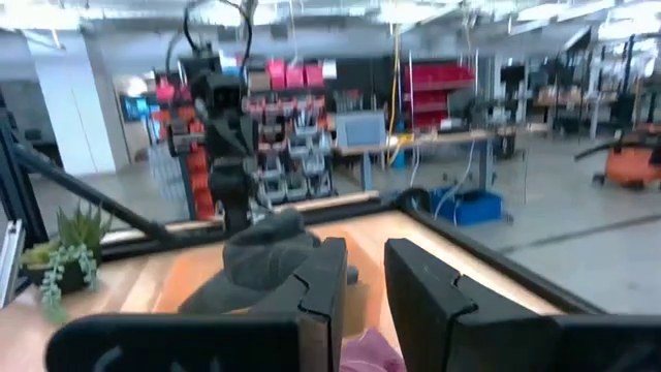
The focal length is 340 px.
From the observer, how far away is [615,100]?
4.522 m

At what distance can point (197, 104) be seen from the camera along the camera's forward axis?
0.536 metres

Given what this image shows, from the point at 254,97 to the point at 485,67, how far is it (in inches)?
168.27

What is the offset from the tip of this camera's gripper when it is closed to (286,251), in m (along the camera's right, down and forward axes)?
(-0.062, 0.052, 0.269)

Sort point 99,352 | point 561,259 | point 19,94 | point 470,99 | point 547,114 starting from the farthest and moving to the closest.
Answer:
point 547,114 > point 19,94 > point 470,99 > point 561,259 > point 99,352

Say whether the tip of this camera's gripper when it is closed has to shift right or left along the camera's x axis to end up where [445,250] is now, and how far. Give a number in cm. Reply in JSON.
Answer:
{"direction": "right", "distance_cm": 18.3}

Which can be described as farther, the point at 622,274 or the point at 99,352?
the point at 622,274

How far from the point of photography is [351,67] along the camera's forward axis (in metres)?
4.526

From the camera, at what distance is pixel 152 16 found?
4.352 meters

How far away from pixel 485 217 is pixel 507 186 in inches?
45.67

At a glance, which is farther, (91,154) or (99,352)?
(91,154)

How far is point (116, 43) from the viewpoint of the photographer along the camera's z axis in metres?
4.362

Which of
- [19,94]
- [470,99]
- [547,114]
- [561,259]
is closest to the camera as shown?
[561,259]

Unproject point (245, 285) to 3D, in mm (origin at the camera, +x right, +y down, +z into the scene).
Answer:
(-101, 112, 386)

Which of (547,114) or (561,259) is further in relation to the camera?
(547,114)

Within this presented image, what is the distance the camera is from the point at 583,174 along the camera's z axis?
3911 millimetres

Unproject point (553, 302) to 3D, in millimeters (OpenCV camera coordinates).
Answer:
(268, 137, 403)

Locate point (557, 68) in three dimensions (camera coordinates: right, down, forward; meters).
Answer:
(3.343, -1.787, 4.937)

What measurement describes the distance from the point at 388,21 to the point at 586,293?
4360mm

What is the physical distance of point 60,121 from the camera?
14.262 feet

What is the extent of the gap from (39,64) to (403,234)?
5.447m

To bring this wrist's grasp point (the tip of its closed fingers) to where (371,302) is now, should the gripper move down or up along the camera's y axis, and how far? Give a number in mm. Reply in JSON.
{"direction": "down", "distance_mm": 132}

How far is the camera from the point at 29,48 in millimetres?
4116

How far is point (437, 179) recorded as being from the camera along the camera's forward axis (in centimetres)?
389.3

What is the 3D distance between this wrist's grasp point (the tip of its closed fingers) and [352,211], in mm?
658

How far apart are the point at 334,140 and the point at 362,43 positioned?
3.028 m

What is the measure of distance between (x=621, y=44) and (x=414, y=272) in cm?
611.3
